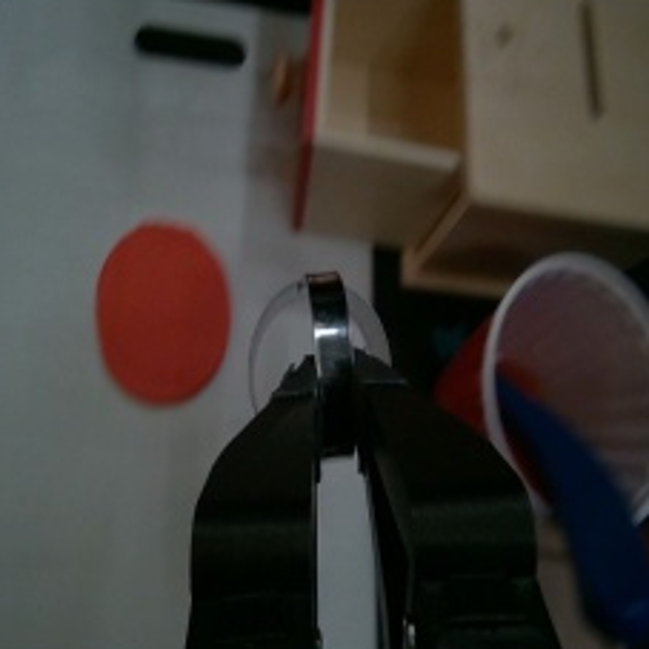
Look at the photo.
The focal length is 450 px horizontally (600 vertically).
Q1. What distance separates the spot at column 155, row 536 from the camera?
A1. 28 cm.

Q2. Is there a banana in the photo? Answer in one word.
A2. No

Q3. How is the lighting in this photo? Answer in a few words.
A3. Dim and low-contrast

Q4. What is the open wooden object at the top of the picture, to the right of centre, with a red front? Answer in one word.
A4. Drawer

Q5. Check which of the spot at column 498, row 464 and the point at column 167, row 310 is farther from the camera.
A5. That would be the point at column 167, row 310.

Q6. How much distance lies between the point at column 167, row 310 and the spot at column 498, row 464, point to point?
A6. It's about 27 cm.

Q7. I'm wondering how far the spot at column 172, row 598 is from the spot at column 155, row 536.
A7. Estimated: 3 cm.

